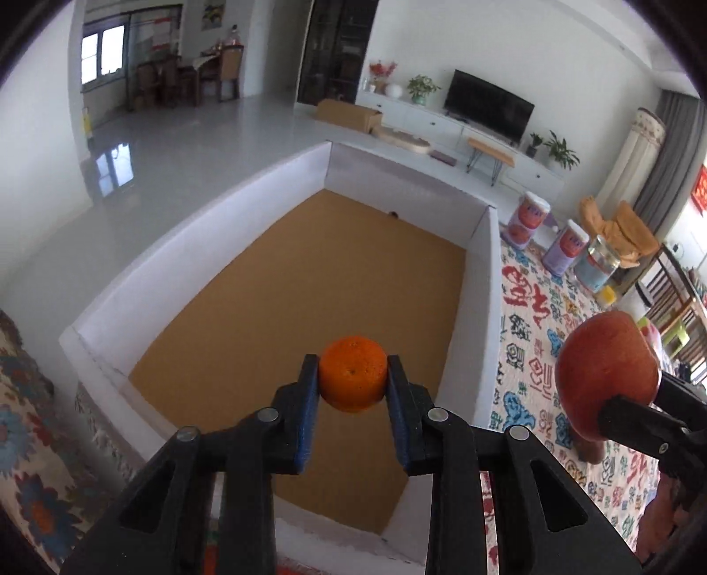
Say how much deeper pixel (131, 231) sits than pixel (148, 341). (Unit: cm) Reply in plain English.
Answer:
The gap is 83.9 cm.
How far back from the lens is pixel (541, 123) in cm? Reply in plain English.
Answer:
Roughly 179.2 cm.
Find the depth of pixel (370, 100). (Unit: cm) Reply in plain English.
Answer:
Estimated at 235.0 cm.
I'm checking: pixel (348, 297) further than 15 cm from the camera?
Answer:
Yep
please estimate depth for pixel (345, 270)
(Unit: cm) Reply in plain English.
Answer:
I'd estimate 35.7 cm.
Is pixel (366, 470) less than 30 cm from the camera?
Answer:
Yep
